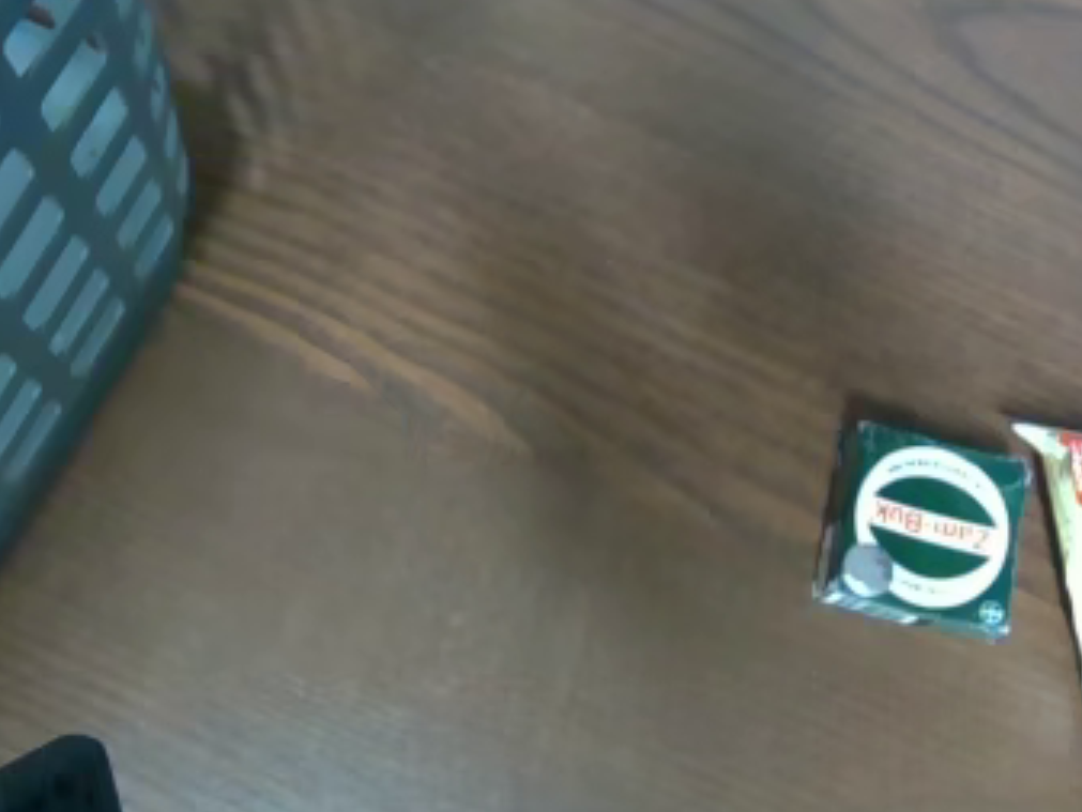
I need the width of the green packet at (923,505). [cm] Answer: 6.5 cm
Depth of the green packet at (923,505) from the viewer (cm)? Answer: 35.8 cm
